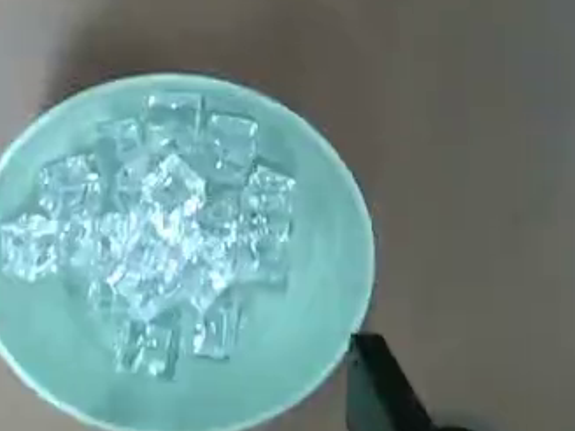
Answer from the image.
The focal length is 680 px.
Input: Which side of the image, left or right, is farther from the ice cubes?
Output: Right
Input: If this photo were rotated 180 degrees, would the ice cubes end up right of centre?
Output: Yes
